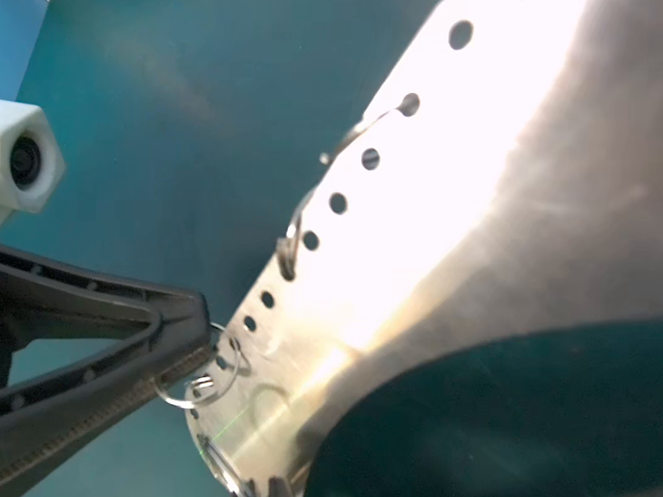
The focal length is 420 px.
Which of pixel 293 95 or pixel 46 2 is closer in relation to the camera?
pixel 293 95

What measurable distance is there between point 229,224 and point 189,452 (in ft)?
0.303

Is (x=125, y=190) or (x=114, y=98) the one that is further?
(x=114, y=98)

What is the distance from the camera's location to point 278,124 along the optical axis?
0.622ft

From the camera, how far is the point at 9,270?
0.093m

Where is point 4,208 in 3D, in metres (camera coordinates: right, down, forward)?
(-0.119, -0.014, 0.133)

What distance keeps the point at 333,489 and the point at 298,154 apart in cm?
11.8

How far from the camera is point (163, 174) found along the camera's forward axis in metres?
0.232

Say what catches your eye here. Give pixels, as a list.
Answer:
- keyring [237,375]

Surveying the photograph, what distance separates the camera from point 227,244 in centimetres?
18.3

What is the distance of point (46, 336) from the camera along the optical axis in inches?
4.36

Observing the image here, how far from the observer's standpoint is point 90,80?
351 mm

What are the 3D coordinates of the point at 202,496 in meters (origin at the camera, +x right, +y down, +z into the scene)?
(-0.049, 0.087, 0.149)

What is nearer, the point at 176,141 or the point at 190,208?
the point at 190,208

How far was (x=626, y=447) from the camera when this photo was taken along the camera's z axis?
3.90 inches

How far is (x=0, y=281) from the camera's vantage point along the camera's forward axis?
0.093 m

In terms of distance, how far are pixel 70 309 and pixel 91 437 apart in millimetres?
32

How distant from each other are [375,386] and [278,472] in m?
0.043
